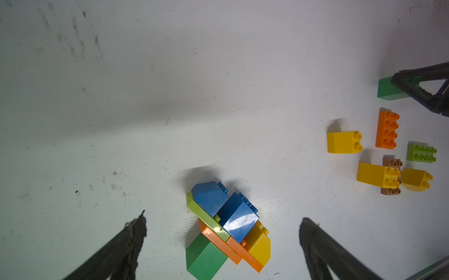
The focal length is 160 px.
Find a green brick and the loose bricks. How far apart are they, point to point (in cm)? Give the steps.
Green brick: pixel (386, 90), depth ≈ 27.7 cm
Loose bricks: pixel (387, 130), depth ≈ 28.5 cm
Difference across the image ≈ 6.5 cm
Depth difference = 28.5 - 27.7 = 0.8 cm
Total distance = sqrt(difference across the image^2 + depth difference^2) = sqrt(6.5^2 + 0.8^2) = 6.5 cm
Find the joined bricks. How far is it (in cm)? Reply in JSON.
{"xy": [226, 225], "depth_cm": 18.6}
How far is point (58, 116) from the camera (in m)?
0.169
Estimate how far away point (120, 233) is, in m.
0.080
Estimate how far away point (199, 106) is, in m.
0.206
